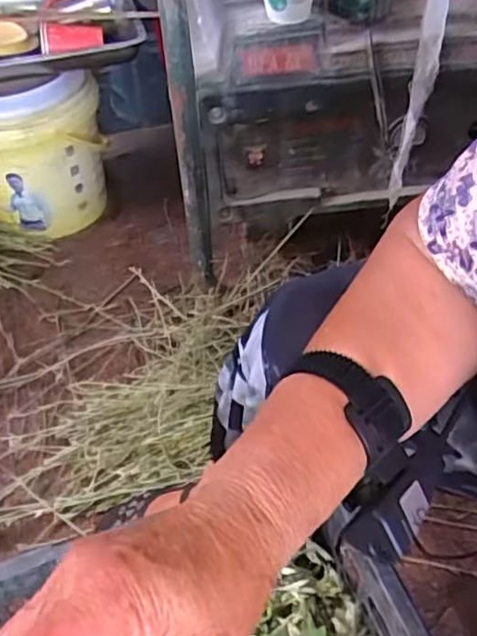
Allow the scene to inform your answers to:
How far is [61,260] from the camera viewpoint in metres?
1.221

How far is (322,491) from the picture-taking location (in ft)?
0.942

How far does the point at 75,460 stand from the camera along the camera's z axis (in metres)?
0.880

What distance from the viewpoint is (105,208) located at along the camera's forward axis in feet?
4.336

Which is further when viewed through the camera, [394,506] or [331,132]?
[331,132]

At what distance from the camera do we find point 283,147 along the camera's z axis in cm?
88.8

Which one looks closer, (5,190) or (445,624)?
(445,624)

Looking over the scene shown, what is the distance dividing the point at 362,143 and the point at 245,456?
2.324 ft

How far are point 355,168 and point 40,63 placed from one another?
546mm

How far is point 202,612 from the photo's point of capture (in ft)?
0.764

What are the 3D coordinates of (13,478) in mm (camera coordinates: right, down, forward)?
(-310, 221, 881)

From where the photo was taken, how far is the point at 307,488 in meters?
0.280

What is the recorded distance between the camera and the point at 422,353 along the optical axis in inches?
13.21

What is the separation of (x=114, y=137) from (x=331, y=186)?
74.8cm

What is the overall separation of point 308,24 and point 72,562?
0.711 meters

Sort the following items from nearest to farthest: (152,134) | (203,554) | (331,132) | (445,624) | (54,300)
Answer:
(203,554) → (445,624) → (331,132) → (54,300) → (152,134)

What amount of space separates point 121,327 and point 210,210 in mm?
268

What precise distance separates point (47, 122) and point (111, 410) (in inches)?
20.81

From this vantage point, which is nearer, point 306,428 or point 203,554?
point 203,554

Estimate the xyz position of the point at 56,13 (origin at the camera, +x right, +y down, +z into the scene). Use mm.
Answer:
(-320, -536, 1144)

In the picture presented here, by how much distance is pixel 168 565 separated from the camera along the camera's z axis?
23.8 cm

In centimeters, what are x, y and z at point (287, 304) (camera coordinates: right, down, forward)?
(3.6, -1.0, 45.9)

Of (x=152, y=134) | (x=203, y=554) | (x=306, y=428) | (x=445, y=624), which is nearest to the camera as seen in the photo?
(x=203, y=554)
